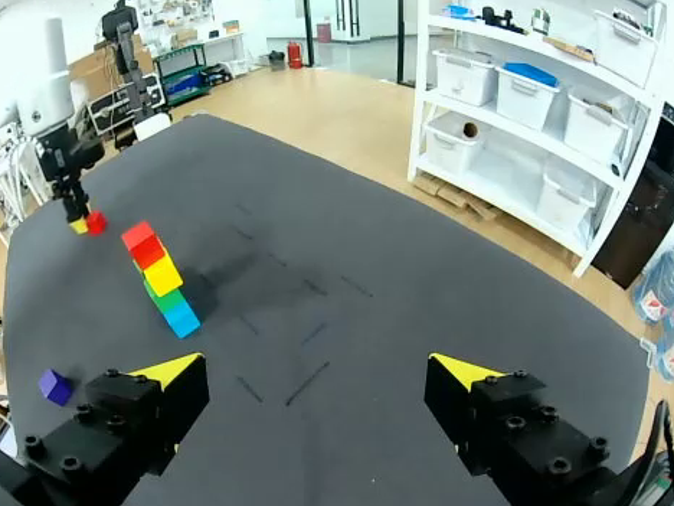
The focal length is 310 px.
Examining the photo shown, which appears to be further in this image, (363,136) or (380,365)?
(363,136)

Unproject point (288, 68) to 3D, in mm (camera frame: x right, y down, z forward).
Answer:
(-665, -2609, 3708)

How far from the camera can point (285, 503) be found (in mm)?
187

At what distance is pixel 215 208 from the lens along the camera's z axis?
18.00 inches

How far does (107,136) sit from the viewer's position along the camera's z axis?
8.526ft

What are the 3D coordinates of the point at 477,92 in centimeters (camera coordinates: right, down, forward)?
(64.1, -72.3, 114.0)

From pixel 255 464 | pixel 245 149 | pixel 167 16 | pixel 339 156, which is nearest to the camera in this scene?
pixel 255 464

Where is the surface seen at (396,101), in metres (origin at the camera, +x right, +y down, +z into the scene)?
(0.585, -1.461, 2.656)

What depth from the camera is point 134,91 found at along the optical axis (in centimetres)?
184.7

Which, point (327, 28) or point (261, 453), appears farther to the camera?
point (327, 28)

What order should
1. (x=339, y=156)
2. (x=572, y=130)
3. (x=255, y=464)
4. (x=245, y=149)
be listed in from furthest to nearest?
(x=339, y=156) → (x=572, y=130) → (x=245, y=149) → (x=255, y=464)

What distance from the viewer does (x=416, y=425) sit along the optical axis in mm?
234

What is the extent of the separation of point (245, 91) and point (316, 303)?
351.9cm

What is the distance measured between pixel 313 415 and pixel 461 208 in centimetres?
151.1

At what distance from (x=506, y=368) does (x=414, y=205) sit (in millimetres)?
267

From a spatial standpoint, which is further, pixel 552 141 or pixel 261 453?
pixel 552 141

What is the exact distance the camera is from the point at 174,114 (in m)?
2.80

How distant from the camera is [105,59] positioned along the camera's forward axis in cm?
203.2

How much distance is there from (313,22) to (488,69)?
11.167 ft

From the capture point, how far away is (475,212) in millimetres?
1503

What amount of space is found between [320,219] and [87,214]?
1.405 ft

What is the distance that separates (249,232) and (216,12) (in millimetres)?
4448

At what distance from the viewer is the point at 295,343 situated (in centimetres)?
29.8
